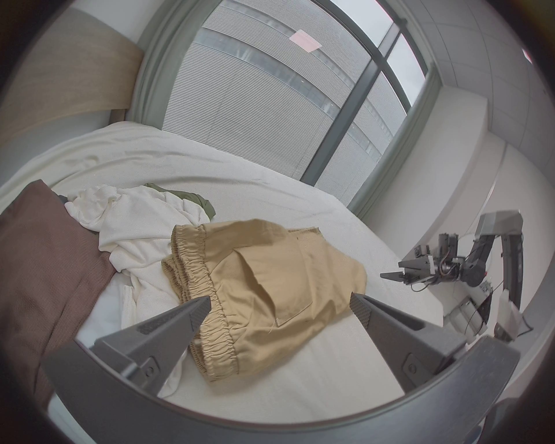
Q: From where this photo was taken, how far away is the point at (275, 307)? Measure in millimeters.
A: It's about 156 millimeters away.
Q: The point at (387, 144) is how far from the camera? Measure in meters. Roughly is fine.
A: Close to 1.41 meters.
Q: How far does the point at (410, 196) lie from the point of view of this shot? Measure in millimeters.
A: Around 1415 millimeters.
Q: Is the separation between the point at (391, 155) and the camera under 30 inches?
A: Nope
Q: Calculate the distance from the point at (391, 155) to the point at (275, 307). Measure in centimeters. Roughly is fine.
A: My estimate is 198 centimeters.
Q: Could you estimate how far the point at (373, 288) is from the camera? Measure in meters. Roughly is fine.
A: Roughly 0.40 meters.
